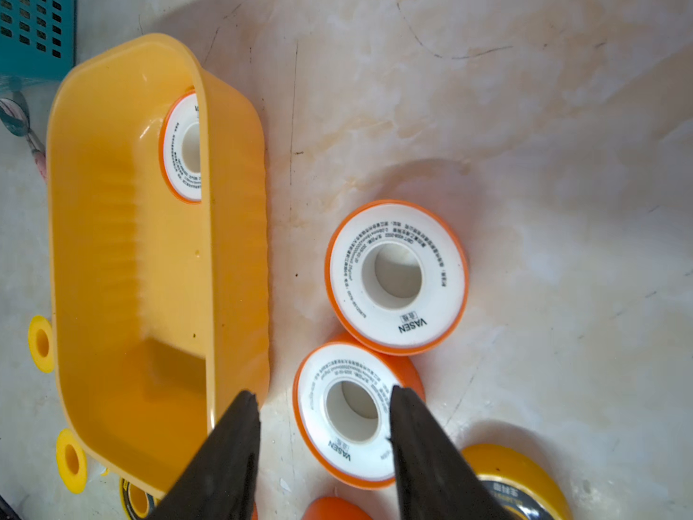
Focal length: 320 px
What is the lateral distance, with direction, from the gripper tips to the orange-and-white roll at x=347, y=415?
right 1.2 centimetres
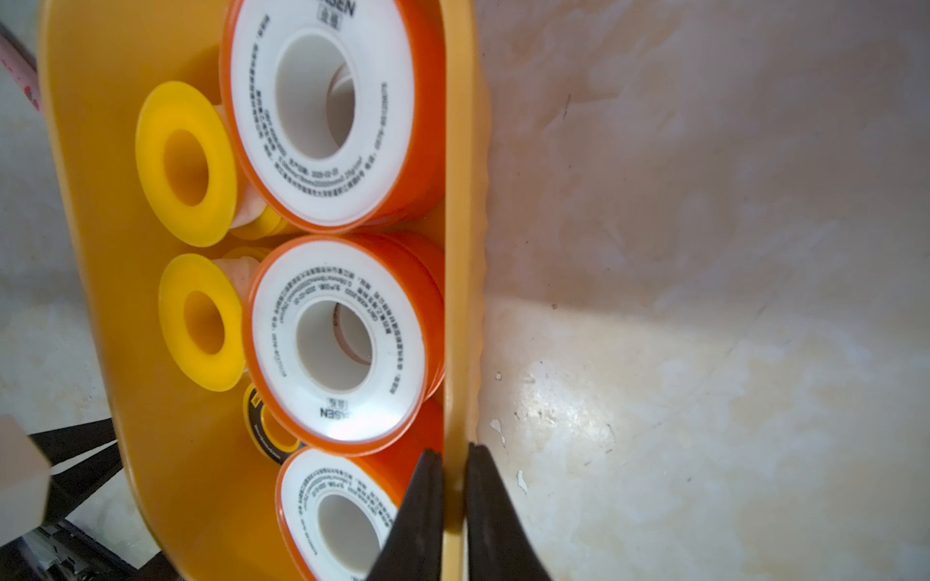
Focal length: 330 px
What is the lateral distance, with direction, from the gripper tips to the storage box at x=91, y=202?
left 15.2 centimetres
